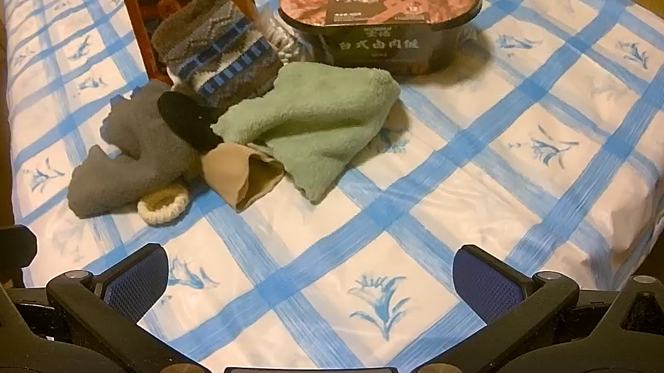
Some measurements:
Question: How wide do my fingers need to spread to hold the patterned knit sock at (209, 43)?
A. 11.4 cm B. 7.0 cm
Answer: A

